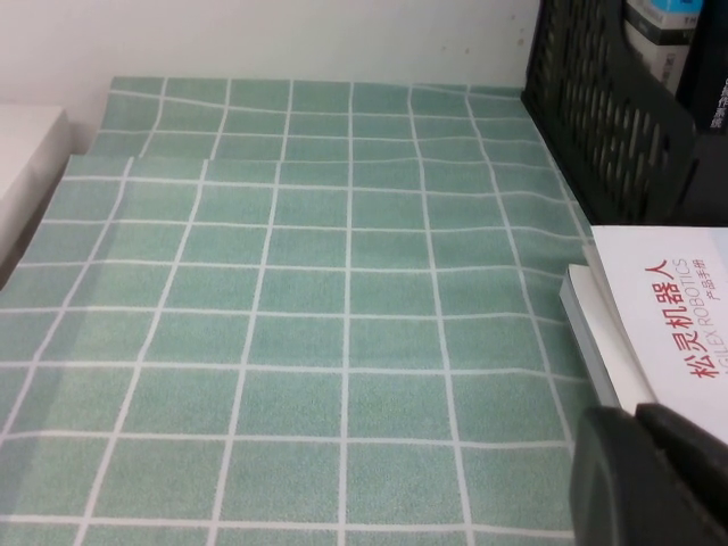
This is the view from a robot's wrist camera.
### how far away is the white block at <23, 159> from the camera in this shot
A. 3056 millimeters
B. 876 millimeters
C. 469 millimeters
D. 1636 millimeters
C. 469 millimeters

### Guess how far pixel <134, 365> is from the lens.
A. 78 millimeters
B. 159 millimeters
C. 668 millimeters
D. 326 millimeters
D. 326 millimeters

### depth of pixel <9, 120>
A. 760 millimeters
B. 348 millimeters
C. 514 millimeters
C. 514 millimeters

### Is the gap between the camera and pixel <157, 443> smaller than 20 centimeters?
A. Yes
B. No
B. No

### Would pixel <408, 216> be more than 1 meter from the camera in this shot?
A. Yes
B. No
B. No

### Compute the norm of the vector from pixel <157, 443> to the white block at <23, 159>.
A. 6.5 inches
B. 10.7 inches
B. 10.7 inches

